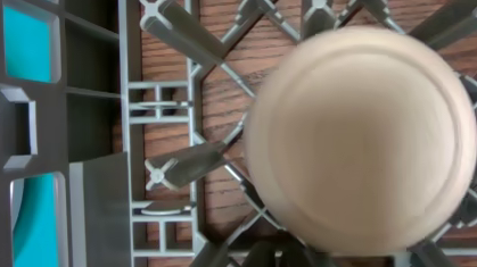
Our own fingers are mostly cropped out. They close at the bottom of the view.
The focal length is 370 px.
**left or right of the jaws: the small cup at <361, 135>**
Hmm, right.

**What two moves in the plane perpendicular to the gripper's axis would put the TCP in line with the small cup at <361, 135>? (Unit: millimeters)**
The gripper should go 20 mm right and 34 mm up.

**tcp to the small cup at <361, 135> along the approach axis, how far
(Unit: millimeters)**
6 mm more.

